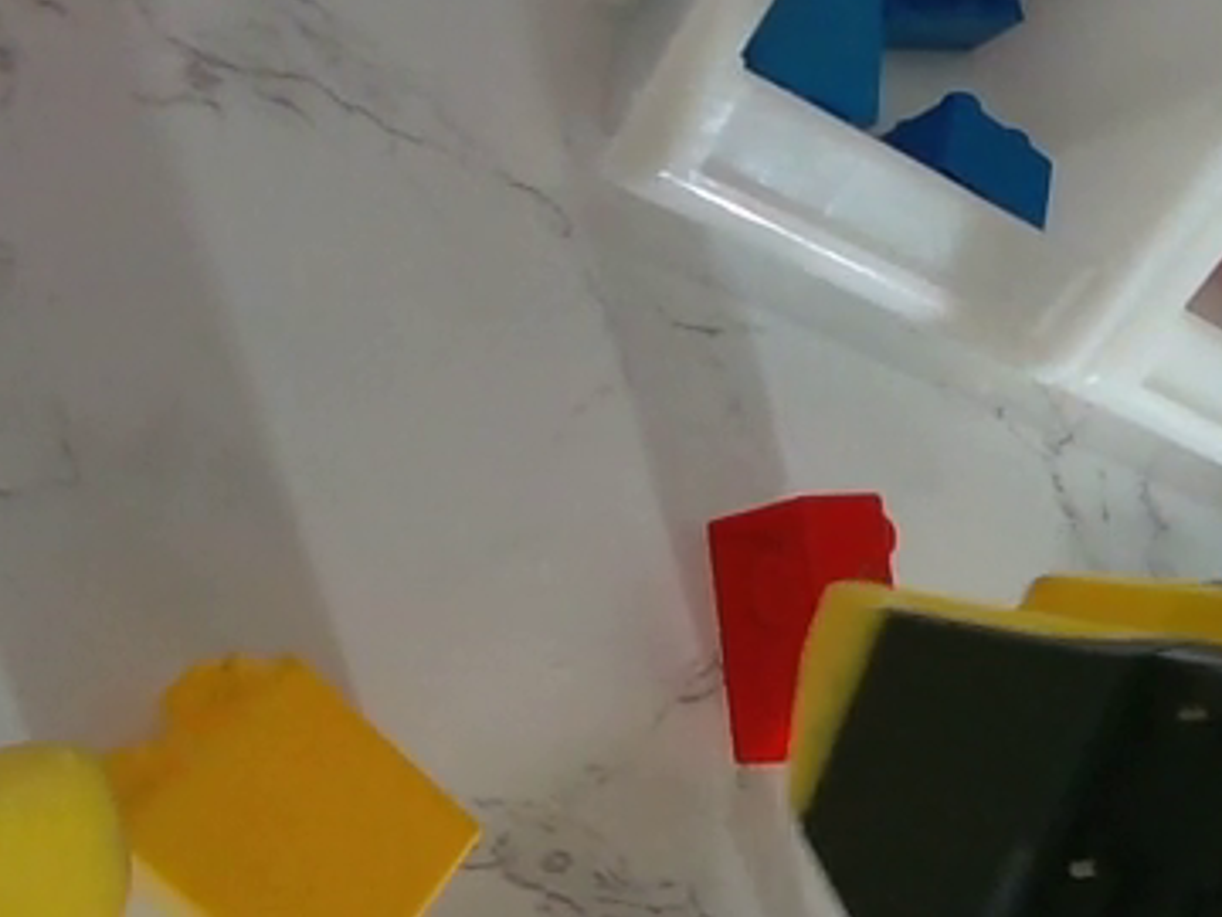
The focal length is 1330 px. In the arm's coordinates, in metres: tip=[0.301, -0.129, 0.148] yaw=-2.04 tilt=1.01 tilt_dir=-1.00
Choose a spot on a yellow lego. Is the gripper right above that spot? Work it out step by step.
Yellow lego: pixel (283, 823)
Where the gripper would land: (283, 816)
Gap right in the image ≈ -0.001 m
Gap up in the image ≈ 0.000 m
Image right, in the arm's axes = (cos(yaw), sin(yaw)) = (cos(-2.04), sin(-2.04)) = (-0.452, -0.892)
Image up, in the arm's axes = (-sin(yaw), cos(yaw)) = (0.892, -0.452)
Move = gap right * image right + gap up * image up = -0.001 * (-0.452, -0.892) + 0.000 * (0.892, -0.452) = (0.000, 0.001) m
Target = tip + move = (0.301, -0.129) + (0.000, 0.001) = (0.301, -0.128) m
Length of the move = sqrt(0.000^2 + 0.001^2) = 0.001 m
Lined up (within 0.02 m)? 0.001 < 0.02, so yes
